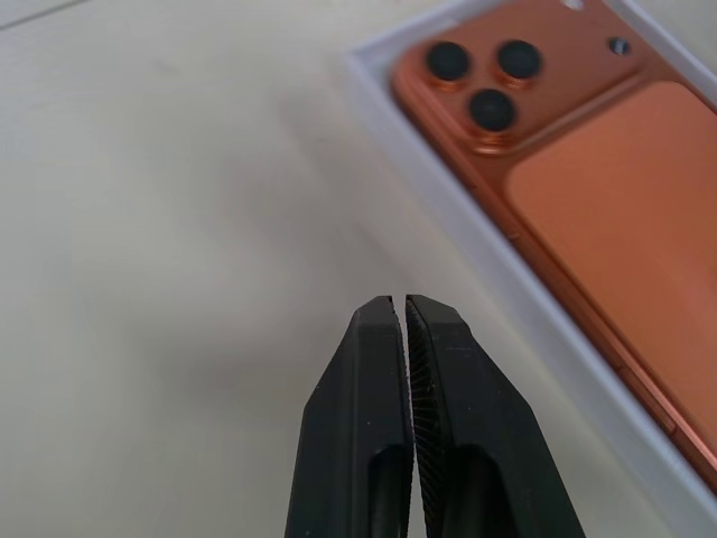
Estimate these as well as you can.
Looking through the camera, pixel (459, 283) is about 132 mm away.
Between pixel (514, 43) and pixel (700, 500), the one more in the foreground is pixel (700, 500).
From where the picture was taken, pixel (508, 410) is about 63 mm away.
